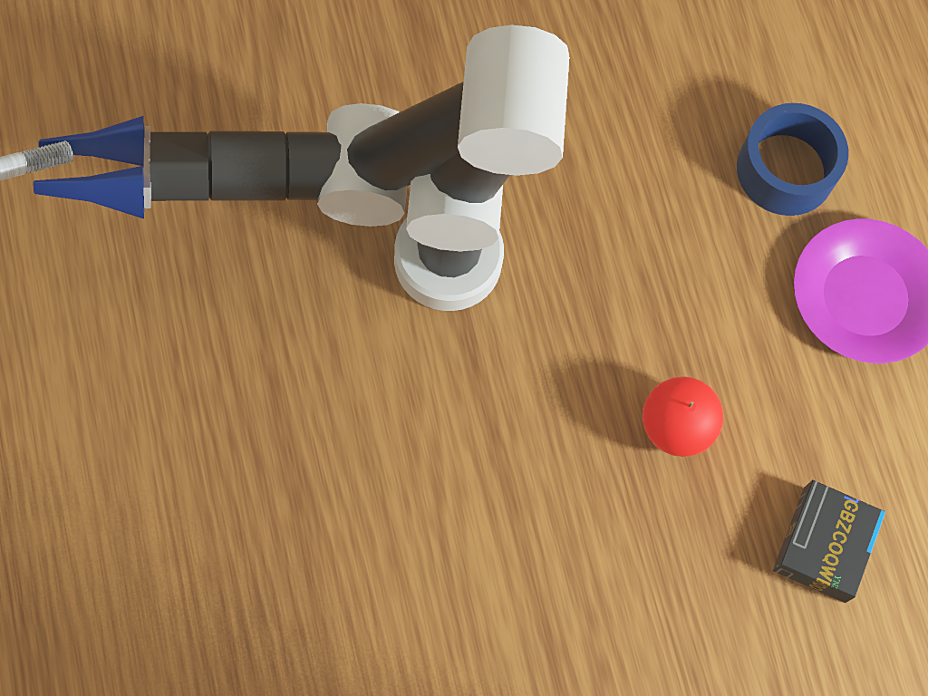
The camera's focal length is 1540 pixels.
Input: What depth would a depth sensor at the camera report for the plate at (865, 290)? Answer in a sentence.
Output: The plate at (865, 290) appears at a camera distance of 1.46 m.
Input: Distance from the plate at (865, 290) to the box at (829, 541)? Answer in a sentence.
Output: distance from the box at (829, 541) to the plate at (865, 290) is roughly 0.26 m
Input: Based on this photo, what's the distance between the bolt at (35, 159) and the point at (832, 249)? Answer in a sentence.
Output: The real-world distance between the bolt at (35, 159) and the point at (832, 249) is approximately 0.74 m.
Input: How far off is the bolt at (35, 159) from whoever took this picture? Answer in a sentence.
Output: In camera coordinates, the bolt at (35, 159) has a depth of 1.32 m.
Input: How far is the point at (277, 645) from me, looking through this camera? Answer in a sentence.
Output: Measured from the camera, the point at (277, 645) is 1.33 m away.
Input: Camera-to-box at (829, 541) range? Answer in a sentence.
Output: The picture puts the box at (829, 541) at a depth of 1.35 m.
